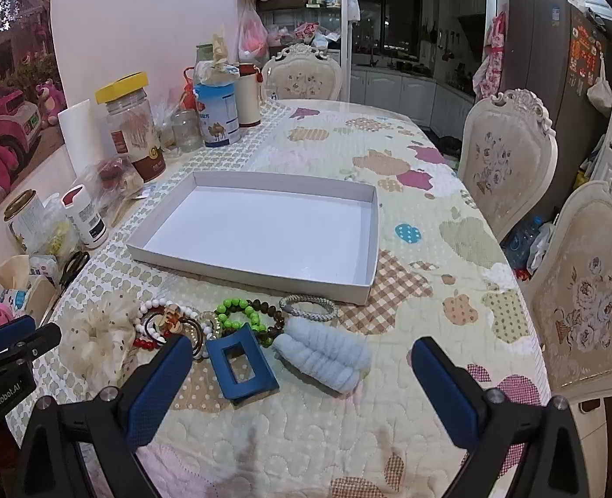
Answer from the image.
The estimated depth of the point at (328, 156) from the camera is 56.3cm.
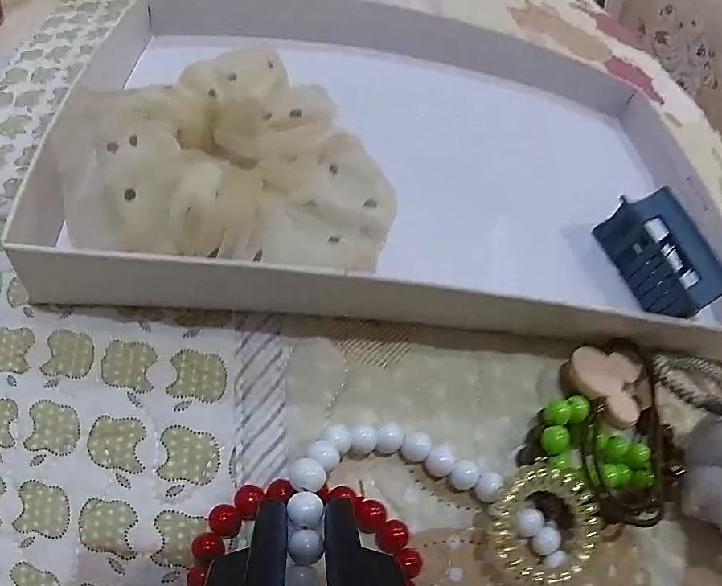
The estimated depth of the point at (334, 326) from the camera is 17.2cm.
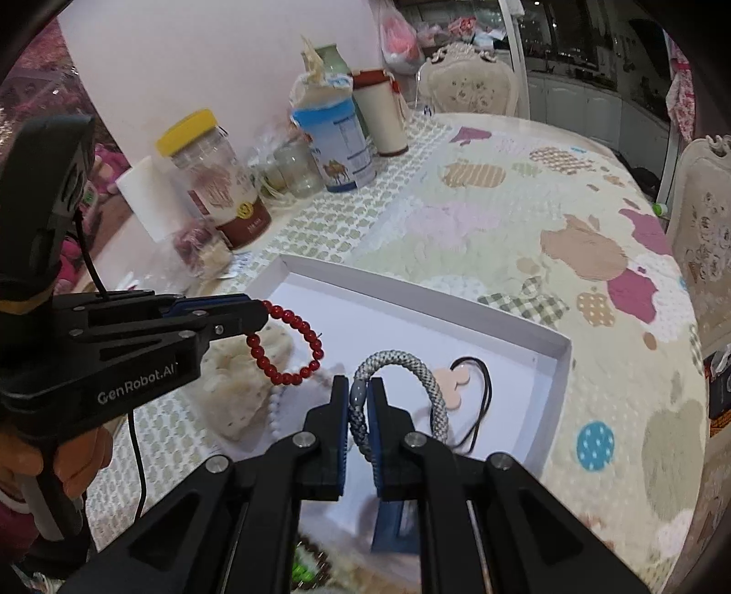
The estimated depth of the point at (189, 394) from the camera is 25.7cm.
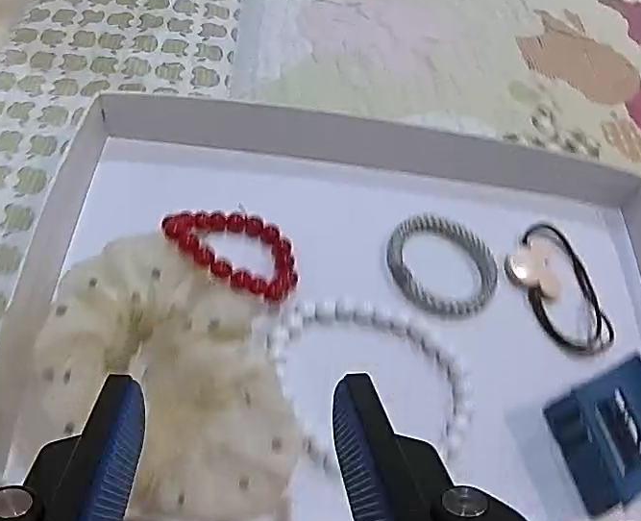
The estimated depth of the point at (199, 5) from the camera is 40.7cm.
